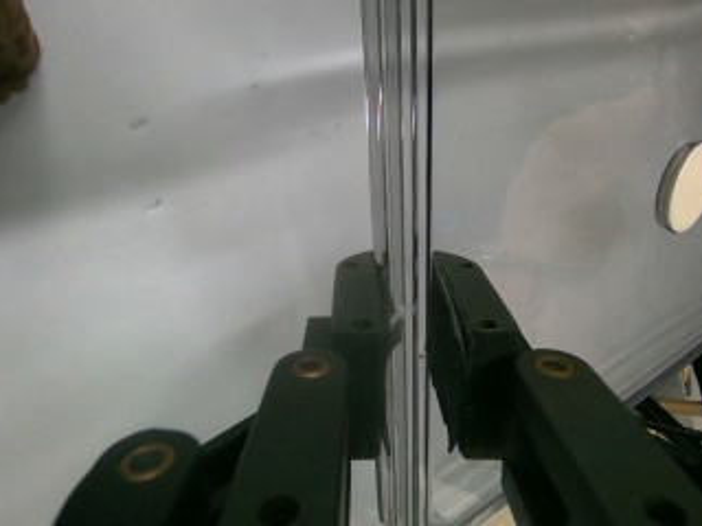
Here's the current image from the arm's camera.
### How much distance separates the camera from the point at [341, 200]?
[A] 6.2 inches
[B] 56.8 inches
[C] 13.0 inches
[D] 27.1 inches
[A]

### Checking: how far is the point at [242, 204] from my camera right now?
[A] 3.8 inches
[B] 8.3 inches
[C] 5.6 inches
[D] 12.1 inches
[C]

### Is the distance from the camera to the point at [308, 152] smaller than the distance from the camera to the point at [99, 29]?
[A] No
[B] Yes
[A]

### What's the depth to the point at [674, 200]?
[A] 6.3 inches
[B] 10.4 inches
[B]

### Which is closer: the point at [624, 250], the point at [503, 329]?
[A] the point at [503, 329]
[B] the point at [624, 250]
[A]

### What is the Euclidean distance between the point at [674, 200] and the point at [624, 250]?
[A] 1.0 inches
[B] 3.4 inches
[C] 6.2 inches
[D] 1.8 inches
[D]

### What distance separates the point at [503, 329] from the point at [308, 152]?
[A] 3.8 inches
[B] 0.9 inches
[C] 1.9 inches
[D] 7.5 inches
[A]

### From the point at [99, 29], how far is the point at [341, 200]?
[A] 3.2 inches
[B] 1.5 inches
[A]

